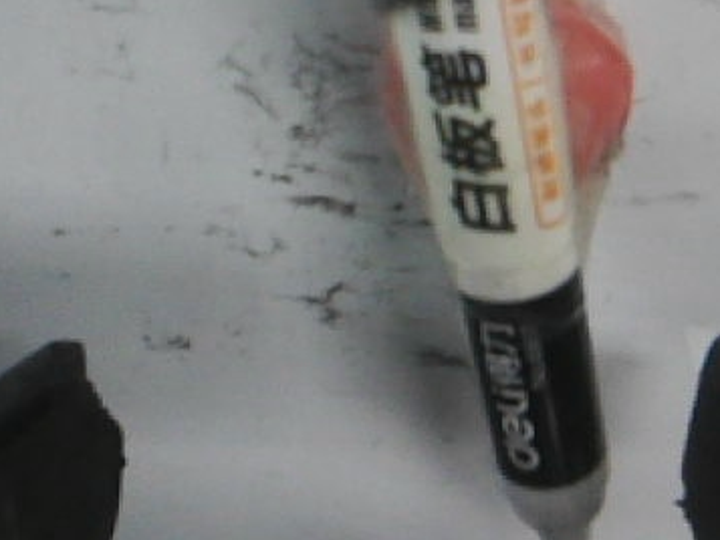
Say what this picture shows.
It shows a close-up of a whiteboard marker in front of a pale surface with dark marks on it.
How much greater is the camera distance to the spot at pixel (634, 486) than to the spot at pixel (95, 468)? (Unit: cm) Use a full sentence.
Relative to the camera, the spot at pixel (634, 486) is deeper than the spot at pixel (95, 468) by 4.9 cm.
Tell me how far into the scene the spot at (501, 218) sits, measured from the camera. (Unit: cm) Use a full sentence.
The range from the camera to the spot at (501, 218) is 10.1 cm.
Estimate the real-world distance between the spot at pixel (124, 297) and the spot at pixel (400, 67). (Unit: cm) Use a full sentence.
The 3D distance between the spot at pixel (124, 297) and the spot at pixel (400, 67) comes to 6.6 cm.
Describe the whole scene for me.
A marker with a white and black body and Chinese lettering points down over a pale surface covered in dark smudges. Something rounded and red is partly hidden behind its upper part. Dark shapes, probably the gripper's fingers, show at the lower left and right edges.
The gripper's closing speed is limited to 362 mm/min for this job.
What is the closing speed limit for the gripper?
The closing speed limit is 362 mm/min.
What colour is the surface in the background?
The surface is a pale greyish white.
